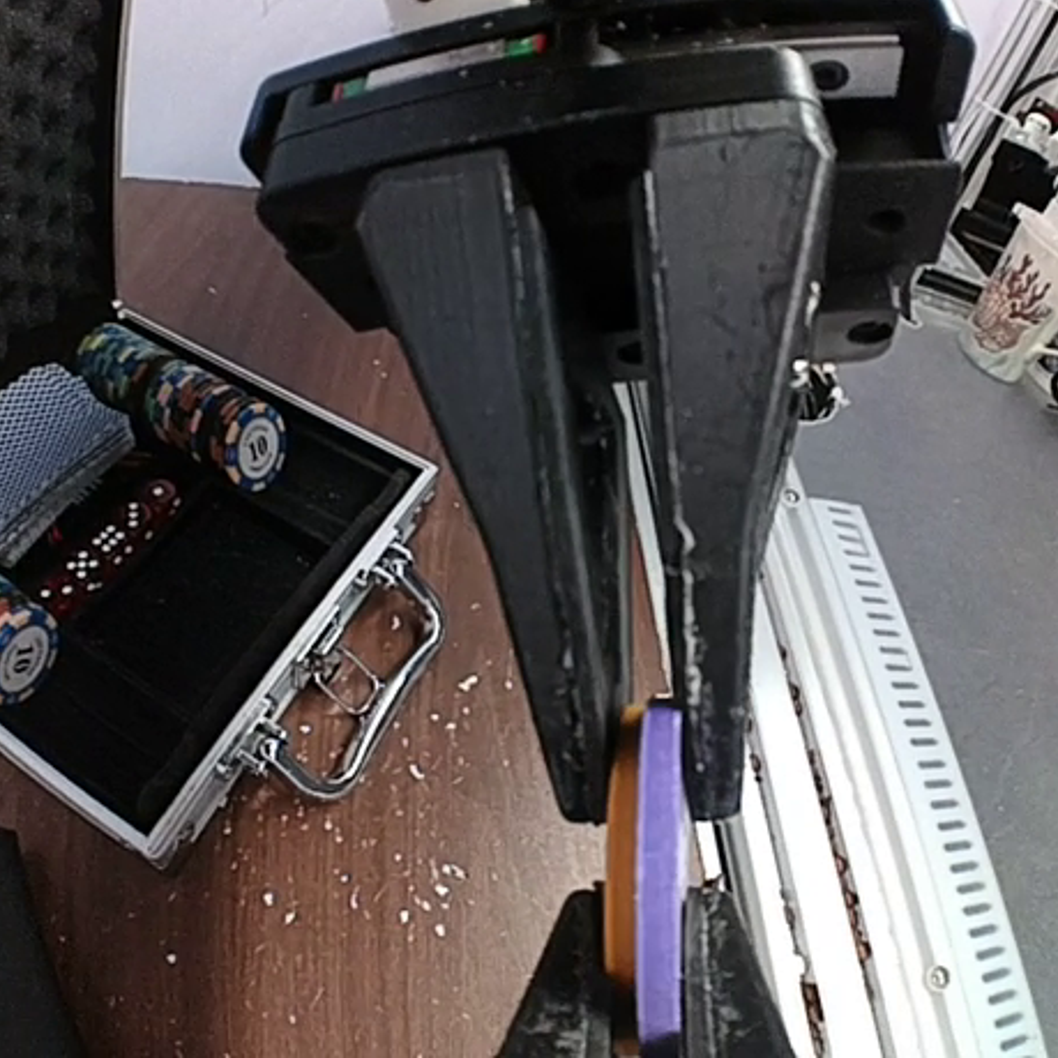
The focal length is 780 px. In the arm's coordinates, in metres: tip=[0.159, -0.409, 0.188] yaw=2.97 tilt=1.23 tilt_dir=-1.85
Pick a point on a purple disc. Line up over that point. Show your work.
Purple disc: pixel (662, 794)
Where the gripper would land: (649, 924)
Offset right in the image ≈ -0.006 m
Offset up in the image ≈ 0.007 m
Image right, in the arm's axes = (cos(yaw), sin(yaw)) = (cos(2.97), sin(2.97)) = (-0.985, 0.171)
Image up, in the arm's axes = (-sin(yaw), cos(yaw)) = (-0.171, -0.985)
Move = offset right × image right + offset up × image up = -0.006 × (-0.985, 0.171) + 0.007 × (-0.171, -0.985) = (0.005, -0.008) m
Goal = tip + move = (0.159, -0.409) + (0.005, -0.008) = (0.164, -0.417) m
Distance to move = √(0.005² + (-0.008)²) = 0.009 m
Lined up before moving (within 0.02 m)? 0.009 < 0.02, so yes
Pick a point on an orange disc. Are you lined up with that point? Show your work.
Orange disc: pixel (628, 752)
Where the gripper would land: (649, 924)
Offset right in the image ≈ -0.009 m
Offset up in the image ≈ 0.014 m
Image right, in the arm's axes = (cos(yaw), sin(yaw)) = (cos(2.97), sin(2.97)) = (-0.985, 0.171)
Image up, in the arm's axes = (-sin(yaw), cos(yaw)) = (-0.171, -0.985)
Move = offset right × image right + offset up × image up = -0.009 × (-0.985, 0.171) + 0.014 × (-0.171, -0.985) = (0.006, -0.015) m
Goal = tip + move = (0.159, -0.409) + (0.006, -0.015) = (0.165, -0.424) m
Distance to move = √(0.006² + (-0.015)²) = 0.016 m
Lined up (within 0.02 m)? 0.016 < 0.02, so yes
